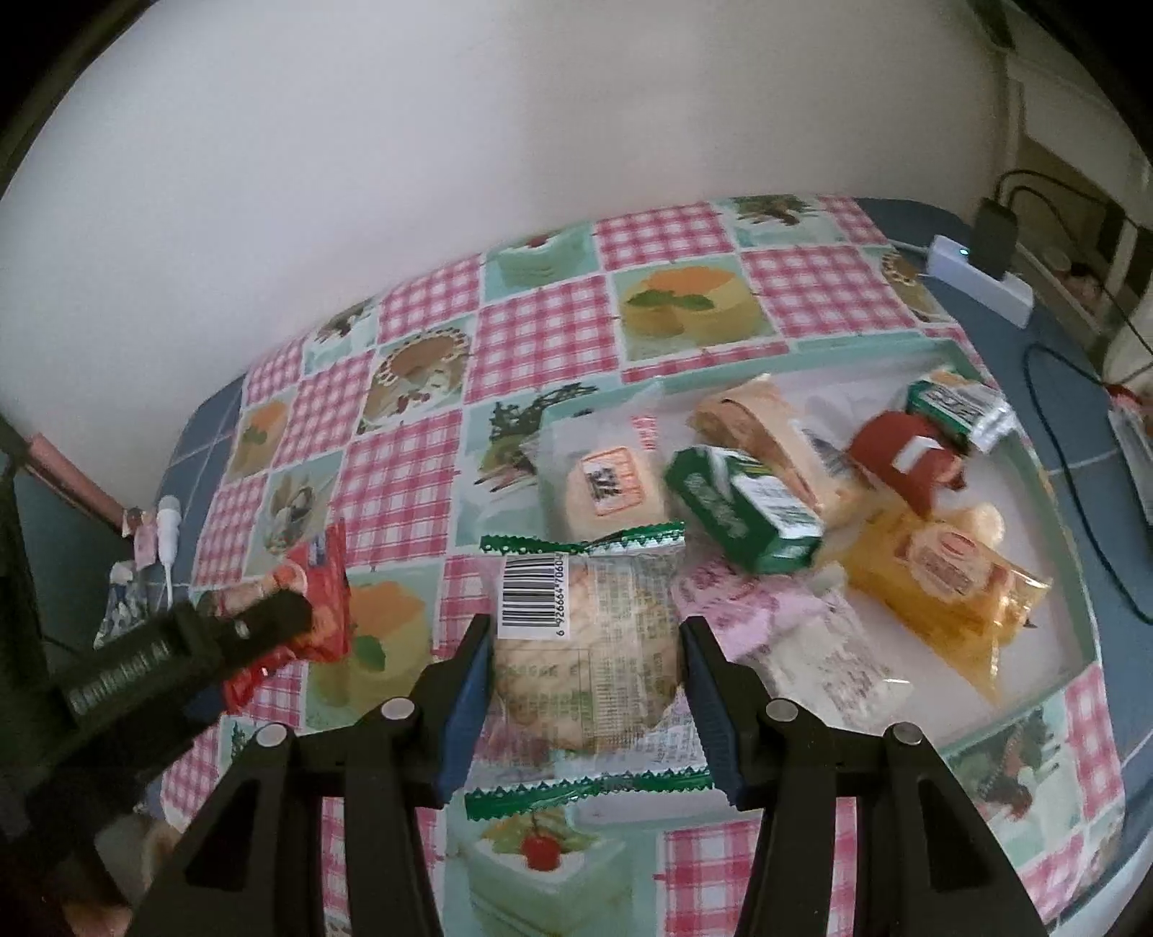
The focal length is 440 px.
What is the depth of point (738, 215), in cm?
34.2
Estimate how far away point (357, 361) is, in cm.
40.4
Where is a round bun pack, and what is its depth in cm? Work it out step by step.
Pixel: (606, 483)
Edges: (564, 503), (658, 479)
Apparent size = sqrt((658 - 564)^2 + (503 - 479)^2) = 97 px
True size ≈ 4.6 cm
Distance = focal length * true size / apparent size = 440 * 4.6 / 97 = 20.9 cm
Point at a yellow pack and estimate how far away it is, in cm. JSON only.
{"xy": [945, 577], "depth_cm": 13.8}
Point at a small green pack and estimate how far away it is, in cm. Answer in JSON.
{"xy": [955, 404], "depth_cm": 18.1}
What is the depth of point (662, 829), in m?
0.163
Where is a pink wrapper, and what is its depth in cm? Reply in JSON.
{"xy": [750, 606], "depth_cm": 16.0}
